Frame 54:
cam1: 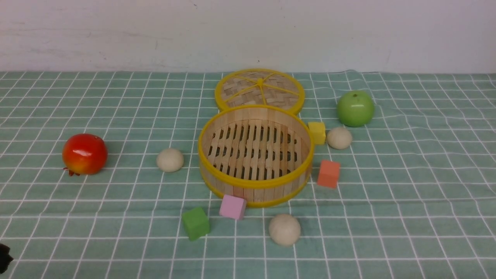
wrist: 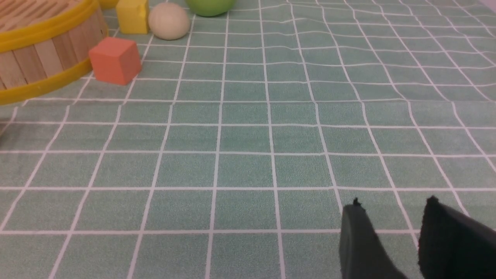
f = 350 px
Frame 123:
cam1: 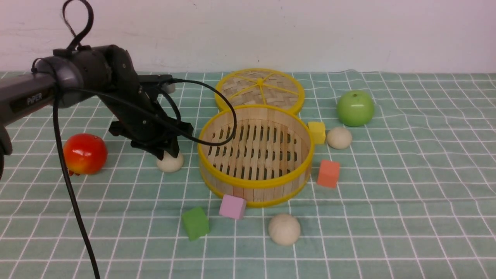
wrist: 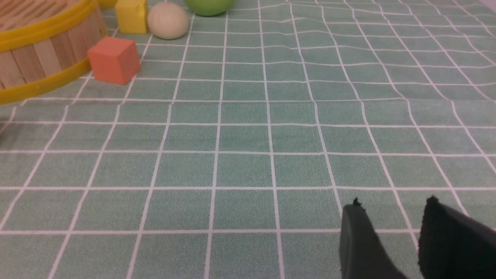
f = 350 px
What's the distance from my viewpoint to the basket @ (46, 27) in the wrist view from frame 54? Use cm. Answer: The basket @ (46, 27) in the wrist view from frame 54 lies at roughly 34.0 centimeters from the camera.
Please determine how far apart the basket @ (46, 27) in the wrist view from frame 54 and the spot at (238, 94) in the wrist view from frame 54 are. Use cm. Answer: The straight-line distance between the basket @ (46, 27) in the wrist view from frame 54 and the spot at (238, 94) in the wrist view from frame 54 is 19.5 centimeters.
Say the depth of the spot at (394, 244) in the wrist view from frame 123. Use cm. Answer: The spot at (394, 244) in the wrist view from frame 123 is at a depth of 23.2 centimeters.
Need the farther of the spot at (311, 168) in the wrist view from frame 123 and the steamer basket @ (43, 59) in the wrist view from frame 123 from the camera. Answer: Of the two, the spot at (311, 168) in the wrist view from frame 123 and the steamer basket @ (43, 59) in the wrist view from frame 123, the farther is the steamer basket @ (43, 59) in the wrist view from frame 123.
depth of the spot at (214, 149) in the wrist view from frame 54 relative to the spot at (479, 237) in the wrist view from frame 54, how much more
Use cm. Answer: The difference in camera distance, the spot at (214, 149) in the wrist view from frame 54 minus the spot at (479, 237) in the wrist view from frame 54, is 21.1 centimeters.
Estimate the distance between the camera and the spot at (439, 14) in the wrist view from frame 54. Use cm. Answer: The spot at (439, 14) in the wrist view from frame 54 is at a depth of 52.0 centimeters.
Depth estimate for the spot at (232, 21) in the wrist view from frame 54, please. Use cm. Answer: The camera is separated from the spot at (232, 21) in the wrist view from frame 54 by 49.2 centimeters.
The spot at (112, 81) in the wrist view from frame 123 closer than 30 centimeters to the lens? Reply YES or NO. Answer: NO.
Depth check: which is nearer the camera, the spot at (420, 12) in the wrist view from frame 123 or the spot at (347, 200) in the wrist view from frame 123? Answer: Of the spot at (347, 200) in the wrist view from frame 123 and the spot at (420, 12) in the wrist view from frame 123, the one nearer the lens is the spot at (347, 200) in the wrist view from frame 123.
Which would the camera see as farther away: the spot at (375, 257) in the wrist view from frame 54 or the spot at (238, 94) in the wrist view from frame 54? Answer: For the spot at (375, 257) in the wrist view from frame 54 versus the spot at (238, 94) in the wrist view from frame 54, the deeper object is the spot at (238, 94) in the wrist view from frame 54.
